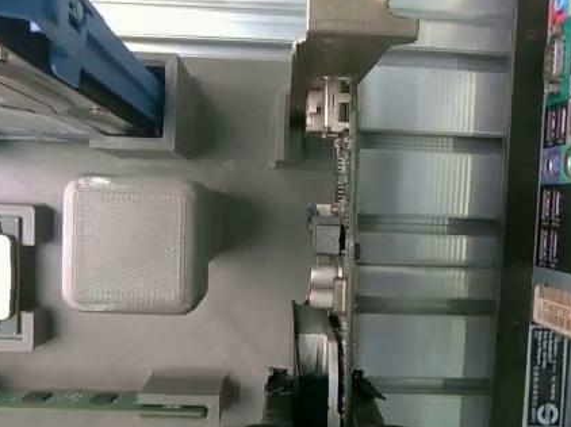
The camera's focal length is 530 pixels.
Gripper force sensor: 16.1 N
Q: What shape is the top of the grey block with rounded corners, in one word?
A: Square
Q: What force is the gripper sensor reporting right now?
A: The gripper force sensor is reporting 16.1 N.
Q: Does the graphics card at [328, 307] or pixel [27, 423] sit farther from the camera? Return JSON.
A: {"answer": "pixel [27, 423]"}
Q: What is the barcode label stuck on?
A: The barcode label is on the dark panel with coloured ports at the right edge.
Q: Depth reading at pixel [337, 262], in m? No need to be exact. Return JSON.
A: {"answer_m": 0.15}
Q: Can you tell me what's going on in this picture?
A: A gripper at the bottom of the view is at a circuit card with a metal bracket, held upright over a grey surface with other computer parts and a ridged metal panel nearby.
